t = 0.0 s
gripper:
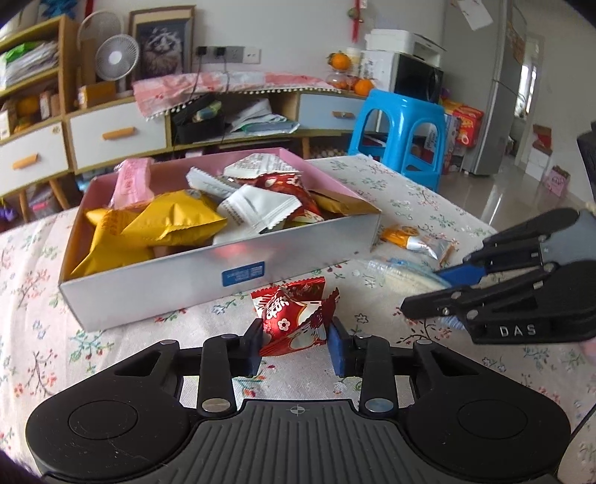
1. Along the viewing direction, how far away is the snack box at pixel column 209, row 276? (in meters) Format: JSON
{"value_m": 0.175}
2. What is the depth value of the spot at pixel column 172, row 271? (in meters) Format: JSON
{"value_m": 0.158}
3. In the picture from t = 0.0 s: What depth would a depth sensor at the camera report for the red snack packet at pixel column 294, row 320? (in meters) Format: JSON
{"value_m": 0.131}
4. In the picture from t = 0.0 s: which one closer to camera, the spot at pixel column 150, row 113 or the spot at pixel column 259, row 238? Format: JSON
{"value": "spot at pixel column 259, row 238"}
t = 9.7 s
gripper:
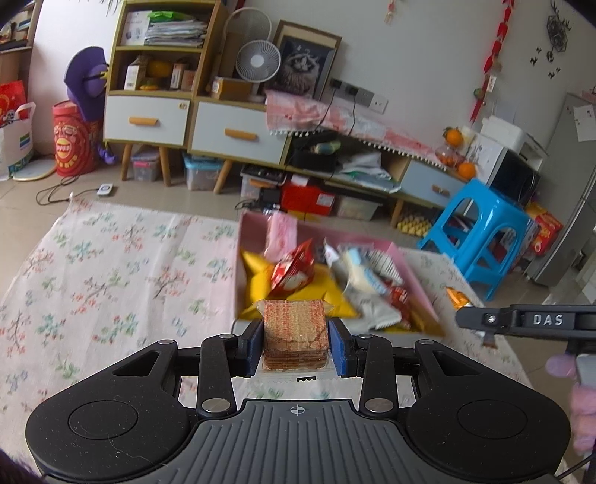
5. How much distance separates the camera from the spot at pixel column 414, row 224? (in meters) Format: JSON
{"value_m": 1.425}
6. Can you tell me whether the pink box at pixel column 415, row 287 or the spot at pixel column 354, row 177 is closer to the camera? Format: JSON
{"value": "pink box at pixel column 415, row 287"}
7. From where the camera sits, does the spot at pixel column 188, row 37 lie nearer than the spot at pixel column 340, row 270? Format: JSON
{"value": false}
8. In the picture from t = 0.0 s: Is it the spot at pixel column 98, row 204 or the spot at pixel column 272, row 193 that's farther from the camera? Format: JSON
{"value": "spot at pixel column 98, row 204"}
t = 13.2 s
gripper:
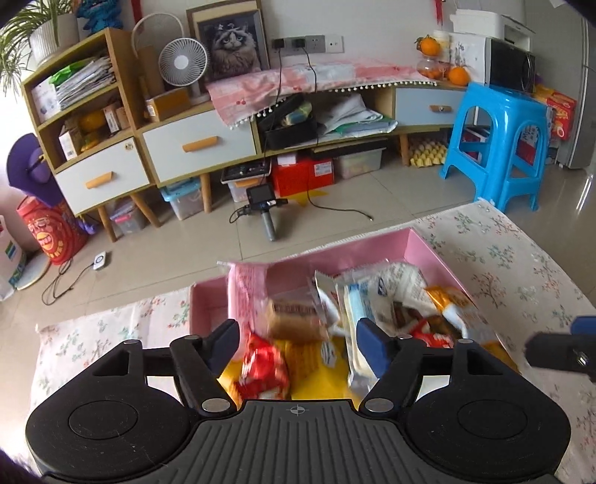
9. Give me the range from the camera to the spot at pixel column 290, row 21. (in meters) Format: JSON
{"value_m": 0.821}
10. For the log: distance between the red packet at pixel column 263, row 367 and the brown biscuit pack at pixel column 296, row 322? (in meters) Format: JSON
{"value_m": 0.046}
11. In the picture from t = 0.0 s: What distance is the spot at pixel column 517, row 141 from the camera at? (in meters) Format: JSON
{"value_m": 2.629}
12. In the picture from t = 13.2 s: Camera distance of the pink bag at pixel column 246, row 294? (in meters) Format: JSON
{"value_m": 0.235}
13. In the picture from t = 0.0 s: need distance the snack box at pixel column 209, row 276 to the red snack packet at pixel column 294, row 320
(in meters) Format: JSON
{"value_m": 0.074}
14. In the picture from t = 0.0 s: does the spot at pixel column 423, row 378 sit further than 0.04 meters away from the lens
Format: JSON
{"value": true}
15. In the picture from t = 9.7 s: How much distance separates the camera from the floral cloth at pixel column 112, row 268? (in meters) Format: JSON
{"value_m": 0.290}
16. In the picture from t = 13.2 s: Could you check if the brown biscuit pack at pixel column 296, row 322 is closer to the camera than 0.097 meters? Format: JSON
{"value": false}
